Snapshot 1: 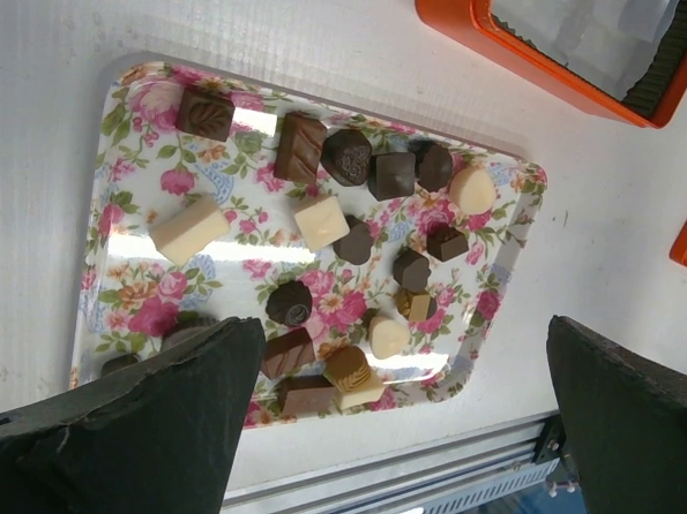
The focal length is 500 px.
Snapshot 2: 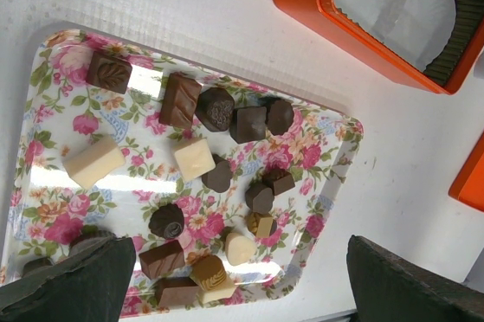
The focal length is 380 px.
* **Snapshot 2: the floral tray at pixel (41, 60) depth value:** 21 centimeters.
